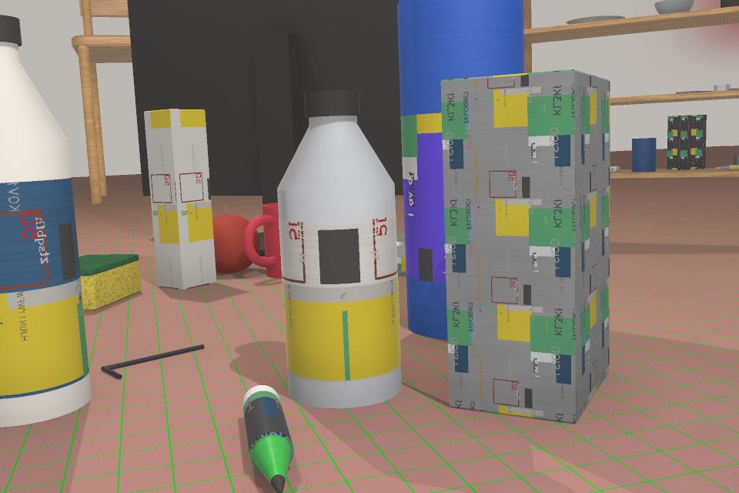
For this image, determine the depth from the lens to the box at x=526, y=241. 14.2 inches
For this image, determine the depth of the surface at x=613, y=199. 62.8 inches
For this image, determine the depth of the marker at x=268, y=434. 12.5 inches
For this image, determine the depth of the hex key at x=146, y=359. 19.7 inches
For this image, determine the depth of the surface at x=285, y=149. 38.8 inches
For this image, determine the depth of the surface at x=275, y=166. 39.2 inches
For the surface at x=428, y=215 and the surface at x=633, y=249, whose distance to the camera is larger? the surface at x=633, y=249
